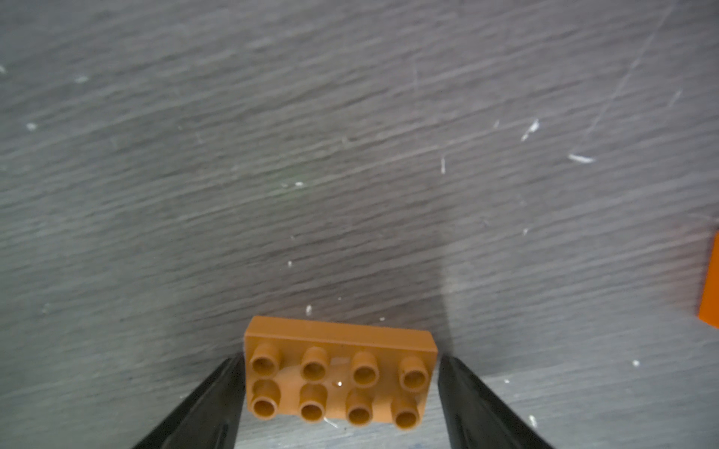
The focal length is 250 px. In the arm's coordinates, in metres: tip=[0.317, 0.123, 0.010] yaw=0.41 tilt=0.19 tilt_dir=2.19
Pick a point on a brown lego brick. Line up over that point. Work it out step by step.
Brown lego brick: at (338, 381)
Spot straight below the gripper: (351, 369)
Gap right in the picture ≈ -0.005 m
Gap up in the picture ≈ 0.004 m
Picture right, in the arm's axes = (cos(yaw), sin(yaw)) = (cos(0.41), sin(0.41)) = (0.917, 0.399)
Picture up, in the arm's axes = (-sin(yaw), cos(yaw)) = (-0.399, 0.917)
Move = gap right × picture right + gap up × picture up = -0.005 × (0.917, 0.399) + 0.004 × (-0.399, 0.917) = (-0.006, 0.002) m
New position = tip + move = (0.317, 0.123) + (-0.006, 0.002) = (0.311, 0.125) m
Length of the move = √((-0.006)² + 0.002²) = 0.006 m
Lined up before the move (within 0.02 m)? 0.006 < 0.02, so yes
